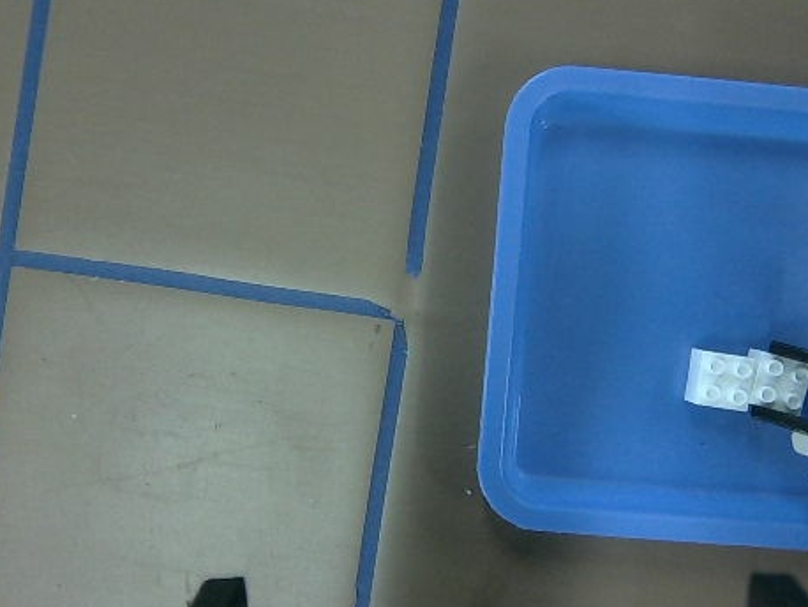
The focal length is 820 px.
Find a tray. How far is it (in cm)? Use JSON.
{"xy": [683, 212], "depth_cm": 49.6}
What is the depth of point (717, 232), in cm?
49.6
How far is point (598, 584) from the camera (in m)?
0.50
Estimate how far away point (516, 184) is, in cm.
46.2
